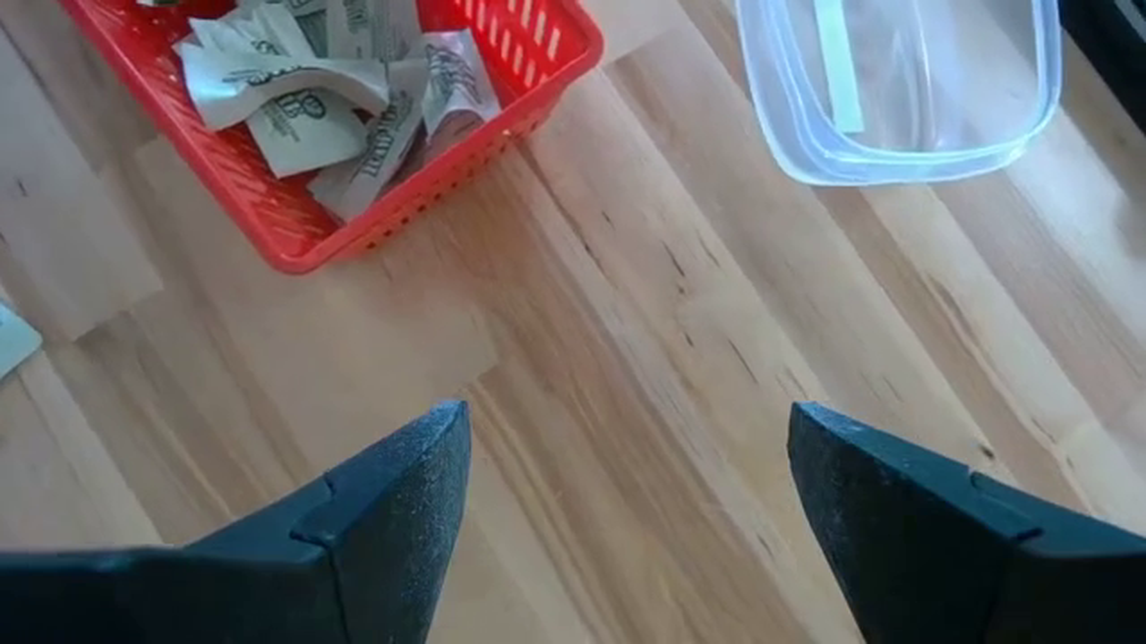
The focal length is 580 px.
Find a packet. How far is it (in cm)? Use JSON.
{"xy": [348, 185], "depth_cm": 20.3}
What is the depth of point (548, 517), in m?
0.204
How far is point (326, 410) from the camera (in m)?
0.202
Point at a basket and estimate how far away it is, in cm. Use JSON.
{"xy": [539, 34], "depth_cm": 18.9}
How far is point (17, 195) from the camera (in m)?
0.203
